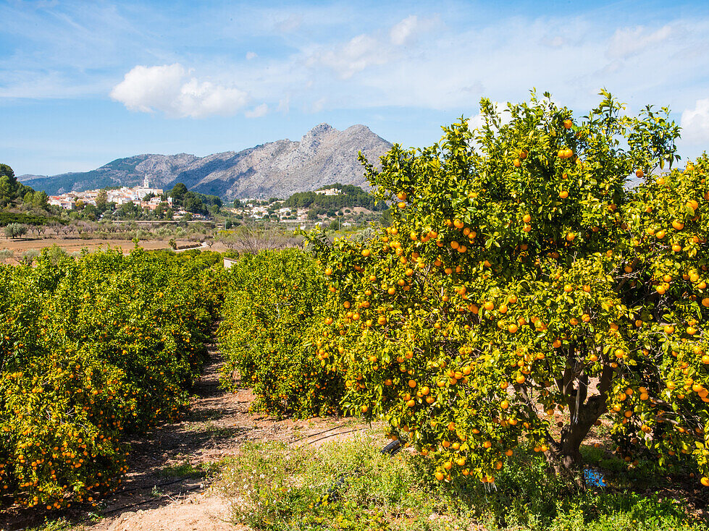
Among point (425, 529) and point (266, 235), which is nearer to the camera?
point (425, 529)

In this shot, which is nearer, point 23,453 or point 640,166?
point 640,166

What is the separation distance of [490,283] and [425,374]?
105 centimetres

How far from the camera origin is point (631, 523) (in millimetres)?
4192

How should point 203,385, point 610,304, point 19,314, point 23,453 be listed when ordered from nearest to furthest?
point 610,304, point 23,453, point 19,314, point 203,385

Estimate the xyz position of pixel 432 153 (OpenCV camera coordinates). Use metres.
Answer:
(0.73, -1.05, 4.41)

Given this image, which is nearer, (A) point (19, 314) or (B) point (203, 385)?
(A) point (19, 314)

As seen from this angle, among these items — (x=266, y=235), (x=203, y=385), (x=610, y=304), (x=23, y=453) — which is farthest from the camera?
(x=266, y=235)

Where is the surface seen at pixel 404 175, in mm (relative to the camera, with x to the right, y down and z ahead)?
(474, -852, 4460)

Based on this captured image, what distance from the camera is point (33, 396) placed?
536 cm

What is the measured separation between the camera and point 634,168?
4.29 metres

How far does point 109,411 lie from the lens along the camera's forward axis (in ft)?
21.5

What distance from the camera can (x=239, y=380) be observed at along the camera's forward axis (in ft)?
41.2

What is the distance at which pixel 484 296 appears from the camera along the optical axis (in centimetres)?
355

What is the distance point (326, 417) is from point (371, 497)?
13.7 ft

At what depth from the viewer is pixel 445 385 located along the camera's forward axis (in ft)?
12.2

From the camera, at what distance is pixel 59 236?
58000 millimetres

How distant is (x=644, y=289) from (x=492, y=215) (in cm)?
167

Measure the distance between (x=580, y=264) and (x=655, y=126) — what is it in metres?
1.87

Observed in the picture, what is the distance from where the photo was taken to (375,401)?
455 centimetres

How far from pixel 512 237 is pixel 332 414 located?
6.60 meters

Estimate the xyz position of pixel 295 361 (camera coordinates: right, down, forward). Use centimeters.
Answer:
(-107, 174, 863)

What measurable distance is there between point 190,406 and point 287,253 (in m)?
7.55
